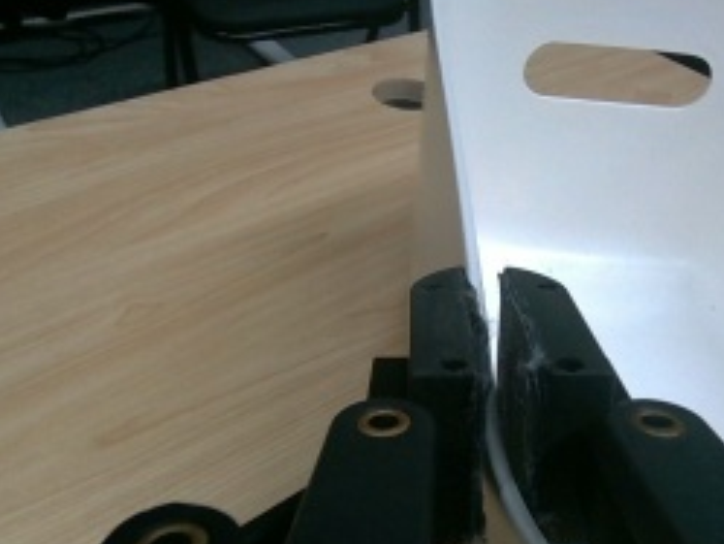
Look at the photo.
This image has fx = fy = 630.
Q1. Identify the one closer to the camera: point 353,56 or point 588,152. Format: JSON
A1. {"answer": "point 588,152"}

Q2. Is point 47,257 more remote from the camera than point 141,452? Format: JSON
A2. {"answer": true}

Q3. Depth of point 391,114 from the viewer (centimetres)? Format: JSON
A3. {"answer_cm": 44.5}

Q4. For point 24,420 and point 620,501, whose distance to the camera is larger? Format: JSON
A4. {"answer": "point 24,420"}

